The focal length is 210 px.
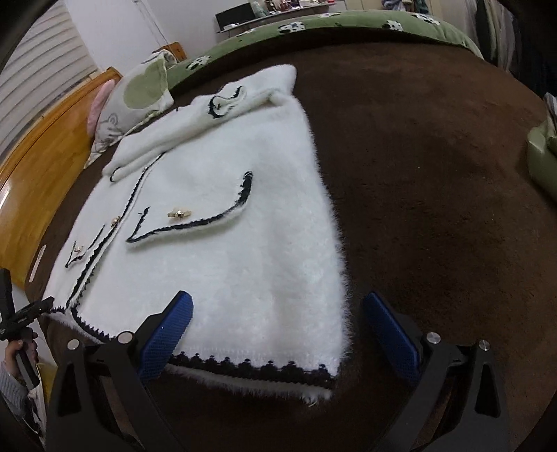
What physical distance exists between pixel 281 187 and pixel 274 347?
0.10 m

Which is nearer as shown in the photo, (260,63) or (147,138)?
(147,138)

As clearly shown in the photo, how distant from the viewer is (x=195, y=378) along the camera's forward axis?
3.76 inches

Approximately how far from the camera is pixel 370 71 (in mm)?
302

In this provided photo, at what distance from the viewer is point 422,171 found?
0.14 m

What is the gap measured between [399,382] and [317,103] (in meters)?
0.31

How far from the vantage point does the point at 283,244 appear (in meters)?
0.12

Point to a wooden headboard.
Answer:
(45, 146)

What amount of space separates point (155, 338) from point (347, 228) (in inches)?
4.71

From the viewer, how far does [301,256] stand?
108 mm

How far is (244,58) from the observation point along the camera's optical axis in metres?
0.59

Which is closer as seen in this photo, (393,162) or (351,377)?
(351,377)

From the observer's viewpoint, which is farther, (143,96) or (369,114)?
(143,96)

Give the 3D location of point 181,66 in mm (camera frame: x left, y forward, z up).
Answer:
(414, 649, 717)

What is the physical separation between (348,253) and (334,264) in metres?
0.02

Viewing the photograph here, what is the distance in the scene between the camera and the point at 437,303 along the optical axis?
86 mm

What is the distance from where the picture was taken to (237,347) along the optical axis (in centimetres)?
9.2

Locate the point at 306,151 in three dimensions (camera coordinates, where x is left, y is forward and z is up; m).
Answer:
(-0.023, 0.163, 0.065)
